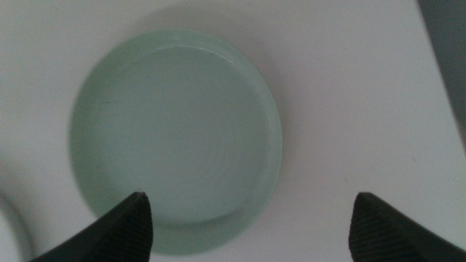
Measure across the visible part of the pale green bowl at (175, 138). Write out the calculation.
Real size ≈ 19.9 cm
Edge pixels: (85, 81), (268, 196)
Apparent size = sqrt((268 - 85)^2 + (196 - 81)^2) = 216 px
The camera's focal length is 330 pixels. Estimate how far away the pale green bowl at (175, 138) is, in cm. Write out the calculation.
Distance = focal length * real size / apparent size = 330 * 19.9 / 216 = 30.4 cm
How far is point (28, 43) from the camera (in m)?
0.329
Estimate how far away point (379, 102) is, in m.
0.262
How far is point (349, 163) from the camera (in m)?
0.269
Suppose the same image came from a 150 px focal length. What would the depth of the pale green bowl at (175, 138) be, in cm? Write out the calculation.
Distance = focal length * real size / apparent size = 150 * 19.9 / 216 = 13.8 cm
